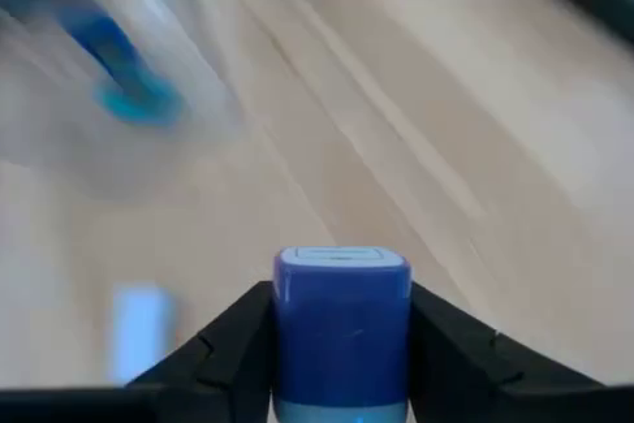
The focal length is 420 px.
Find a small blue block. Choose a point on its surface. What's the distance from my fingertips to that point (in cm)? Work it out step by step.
Where the fingertips would meet: at (340, 300), depth ≈ 10.9 cm
Small blue block: at (343, 327), depth ≈ 8.3 cm
Forward = object depth − fingertip depth = 8.3 − 10.9 = -2.6 cm
Right of the fingertips ≈ -0.2 cm
Down from the fingertips ≈ 0.1 cm
Total distance = √(forward² + right² + down²) = √((-2.6)² + (-0.2)² + 0.1²) = 2.6 cm
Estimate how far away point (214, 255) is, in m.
0.31
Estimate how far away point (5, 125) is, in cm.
40.9
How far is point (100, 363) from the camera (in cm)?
29.6
